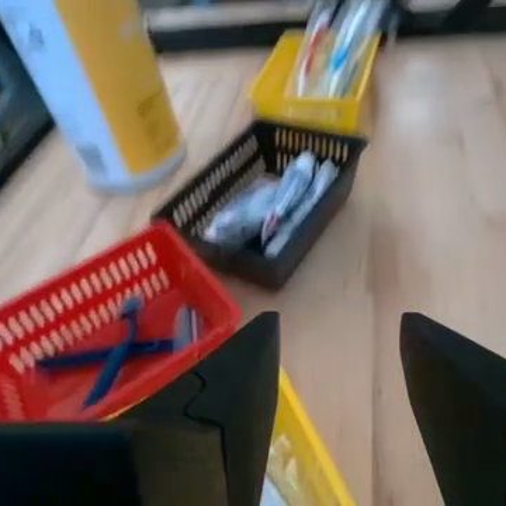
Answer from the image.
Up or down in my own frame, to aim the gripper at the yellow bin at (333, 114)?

up

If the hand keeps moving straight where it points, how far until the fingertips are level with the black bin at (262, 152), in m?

0.339 m

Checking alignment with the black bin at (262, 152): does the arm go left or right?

left

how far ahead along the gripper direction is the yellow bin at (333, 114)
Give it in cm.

36.4 cm

